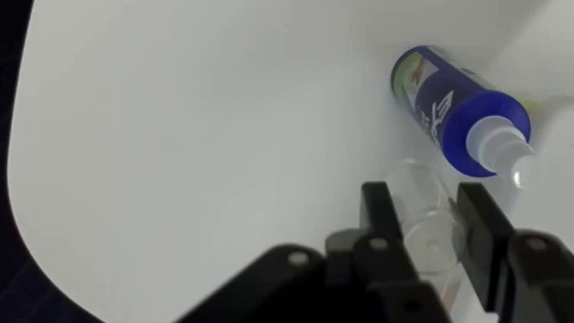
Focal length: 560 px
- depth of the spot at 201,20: 40.9 centimetres
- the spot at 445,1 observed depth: 41.4 centimetres
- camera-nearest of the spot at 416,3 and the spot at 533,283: The spot at 533,283
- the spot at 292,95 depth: 43.4 centimetres
